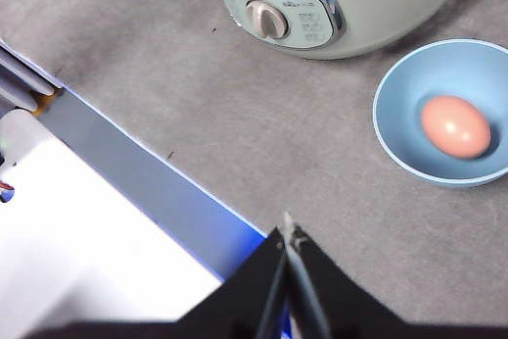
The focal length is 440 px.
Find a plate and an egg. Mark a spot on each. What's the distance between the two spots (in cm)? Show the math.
Plate: at (398, 94), depth ≈ 36.6 cm
Egg: at (455, 127), depth ≈ 34.1 cm
Offset across the image ≈ 4.7 cm
Depth offset = 36.6 − 34.1 = 2.5 cm
Total distance = √(offset across the image² + depth offset²) = √(4.7² + 2.5²) = 5.3 cm
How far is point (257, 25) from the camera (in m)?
0.377
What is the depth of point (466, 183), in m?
0.312
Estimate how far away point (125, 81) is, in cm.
51.1
